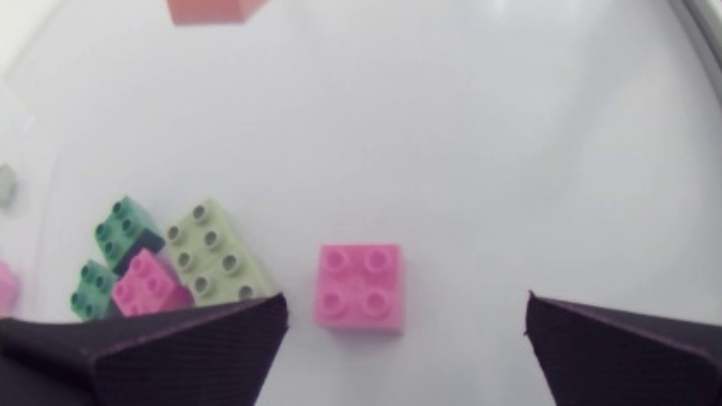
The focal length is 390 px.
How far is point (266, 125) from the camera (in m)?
0.20
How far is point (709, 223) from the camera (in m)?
0.15
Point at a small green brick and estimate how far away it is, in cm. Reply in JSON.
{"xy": [223, 277], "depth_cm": 14.6}
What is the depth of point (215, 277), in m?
0.15
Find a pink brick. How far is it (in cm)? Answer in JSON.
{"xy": [358, 303], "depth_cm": 13.7}
